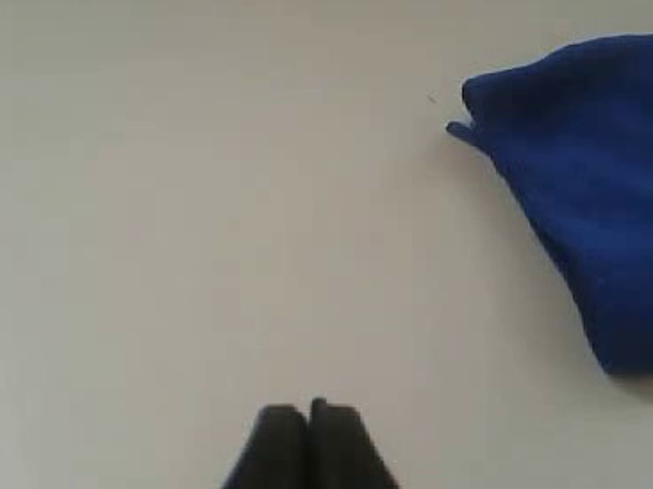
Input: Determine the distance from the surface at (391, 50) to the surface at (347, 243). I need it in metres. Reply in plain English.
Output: Around 0.147 meters, point to point.
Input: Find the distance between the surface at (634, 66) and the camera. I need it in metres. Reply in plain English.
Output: 0.379 meters.
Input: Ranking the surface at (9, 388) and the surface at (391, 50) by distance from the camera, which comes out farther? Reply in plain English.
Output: The more distant is the surface at (391, 50).
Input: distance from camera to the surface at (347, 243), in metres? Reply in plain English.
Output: Approximately 0.336 meters.
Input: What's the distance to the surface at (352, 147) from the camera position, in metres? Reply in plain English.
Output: It's roughly 0.383 meters from the lens.
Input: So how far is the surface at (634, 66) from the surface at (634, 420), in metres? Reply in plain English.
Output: roughly 0.172 meters
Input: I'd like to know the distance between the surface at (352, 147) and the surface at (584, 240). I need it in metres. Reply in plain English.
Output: About 0.115 meters.
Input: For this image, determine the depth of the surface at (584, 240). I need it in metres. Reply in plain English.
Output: Its depth is about 0.309 meters.
